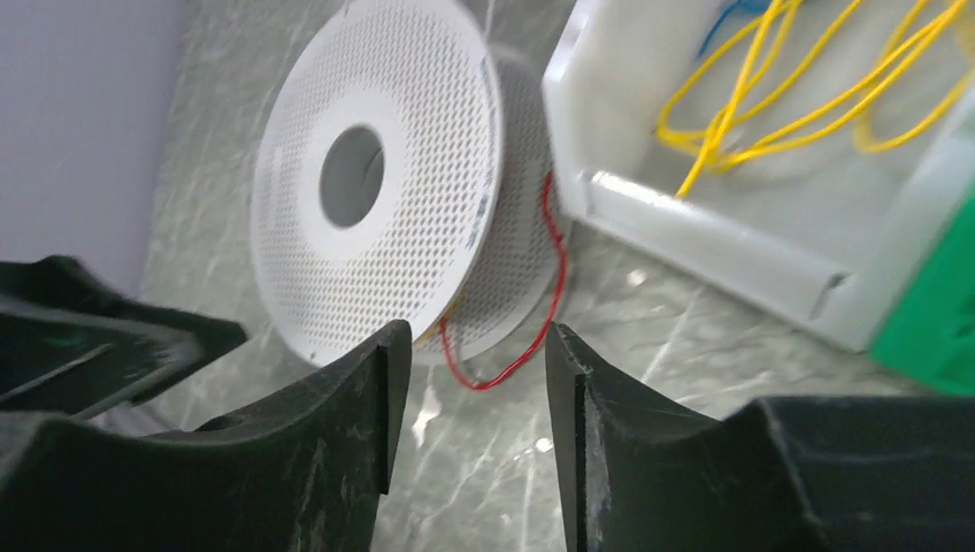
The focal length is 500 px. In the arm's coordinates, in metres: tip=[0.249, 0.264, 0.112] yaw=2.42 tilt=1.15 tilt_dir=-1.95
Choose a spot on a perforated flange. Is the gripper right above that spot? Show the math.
Perforated flange: at (513, 273)
Going straight down, the gripper lands at: (619, 343)
Offset right in the image ≈ -0.058 m
Offset up in the image ≈ 0.039 m
Image right, in the arm's axes = (cos(yaw), sin(yaw)) = (cos(2.42), sin(2.42)) = (-0.751, 0.661)
Image up, in the arm's axes = (-sin(yaw), cos(yaw)) = (-0.661, -0.751)
Move = offset right · image right + offset up · image up = -0.058 · (-0.751, 0.661) + 0.039 · (-0.661, -0.751) = (0.018, -0.068) m
Goal = tip + move = (0.249, 0.264) + (0.018, -0.068) = (0.267, 0.196) m
Distance to move = √(0.018² + (-0.068)²) = 0.070 m
Lined up (within 0.02 m)? 0.070 ≥ 0.02, so no
